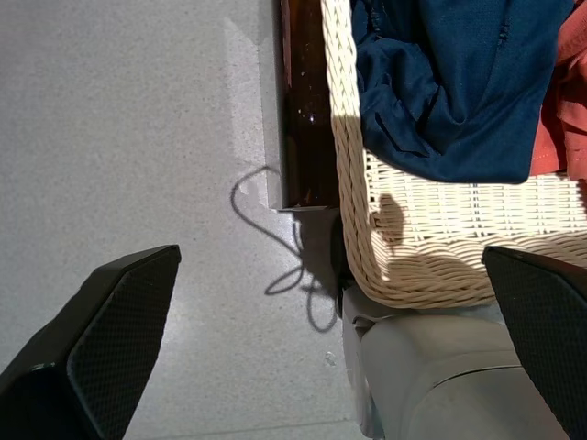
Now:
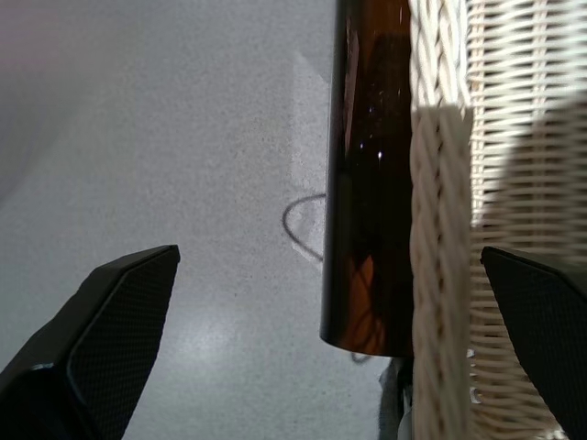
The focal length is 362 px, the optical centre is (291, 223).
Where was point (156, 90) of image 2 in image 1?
[90, 57]
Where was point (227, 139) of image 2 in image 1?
[170, 101]
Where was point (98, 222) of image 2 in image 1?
[46, 191]
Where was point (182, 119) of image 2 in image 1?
[122, 85]
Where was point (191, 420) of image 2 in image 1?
[167, 357]
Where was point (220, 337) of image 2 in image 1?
[185, 280]
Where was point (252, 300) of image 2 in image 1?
[210, 242]
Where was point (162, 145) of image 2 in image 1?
[105, 110]
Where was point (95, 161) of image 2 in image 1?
[34, 132]
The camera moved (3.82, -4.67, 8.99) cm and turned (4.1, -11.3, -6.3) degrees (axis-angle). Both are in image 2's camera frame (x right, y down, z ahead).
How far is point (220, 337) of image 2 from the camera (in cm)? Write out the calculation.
In image 1: (185, 280)
Lens distortion: small
With the camera's turn undone = (185, 280) rotated by (-4.1, 11.3, 6.3) degrees = (251, 296)
Parallax in y = 296 - 337 = -41 px
Pixels from centre = 296 - 223 = 73 px
Depth = (focal length * move down - pixels from centre * move ahead) / parallax = (362 * (-4.67) - 73 * 8.99) / (-41) = (-1690.54 - 656.27) / (-41) = -2346.81 / (-41) = 57.2 cm
